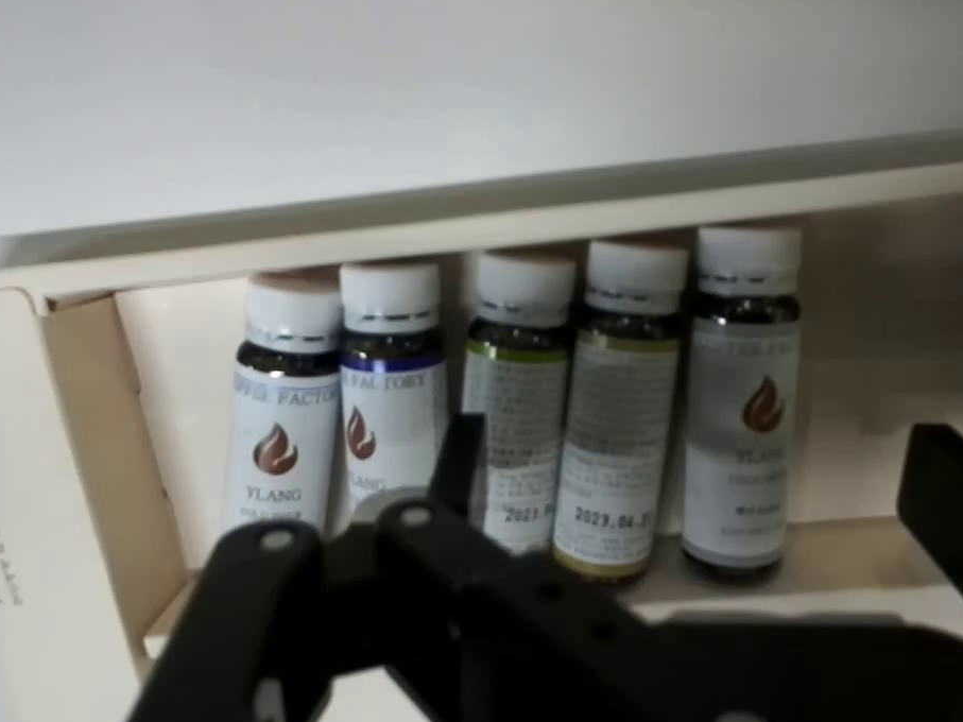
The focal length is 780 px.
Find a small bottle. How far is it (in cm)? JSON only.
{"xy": [621, 390], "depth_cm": 17.4}
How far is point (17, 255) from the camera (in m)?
0.195
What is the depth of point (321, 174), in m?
0.185
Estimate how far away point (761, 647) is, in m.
0.091
